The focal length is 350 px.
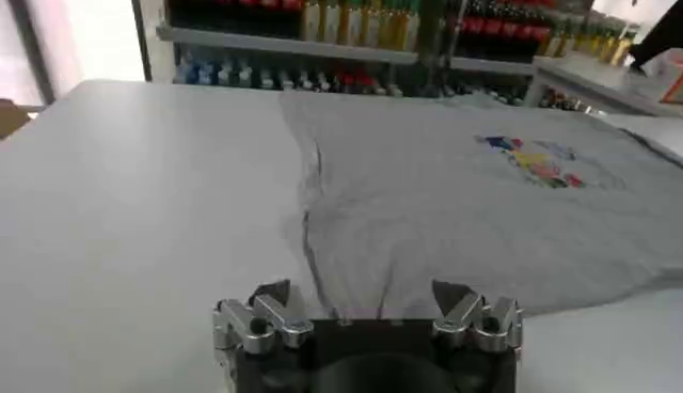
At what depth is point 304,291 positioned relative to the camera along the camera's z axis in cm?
22.8

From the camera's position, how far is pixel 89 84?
465 millimetres

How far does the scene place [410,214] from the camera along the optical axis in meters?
0.32

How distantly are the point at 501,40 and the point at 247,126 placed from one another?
1.30m

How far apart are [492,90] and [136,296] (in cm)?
161.0

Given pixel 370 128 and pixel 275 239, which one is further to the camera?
pixel 370 128

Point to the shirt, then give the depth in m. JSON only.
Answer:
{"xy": [470, 204], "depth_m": 0.344}

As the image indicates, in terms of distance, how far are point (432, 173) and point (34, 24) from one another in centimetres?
195.0

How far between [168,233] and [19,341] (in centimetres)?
9.8

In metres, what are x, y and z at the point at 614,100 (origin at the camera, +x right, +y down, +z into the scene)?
(0.766, -0.283, 0.985)

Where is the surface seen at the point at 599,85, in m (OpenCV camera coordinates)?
(0.738, -0.331, 1.003)

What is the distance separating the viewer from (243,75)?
4.028 ft

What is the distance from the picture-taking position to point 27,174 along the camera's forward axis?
29.0 centimetres

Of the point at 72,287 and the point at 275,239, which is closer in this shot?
the point at 72,287

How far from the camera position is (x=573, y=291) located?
26.2 cm

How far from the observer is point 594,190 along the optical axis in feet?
1.33

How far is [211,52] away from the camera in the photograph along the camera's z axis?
1.34 meters

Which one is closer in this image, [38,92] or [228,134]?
[228,134]
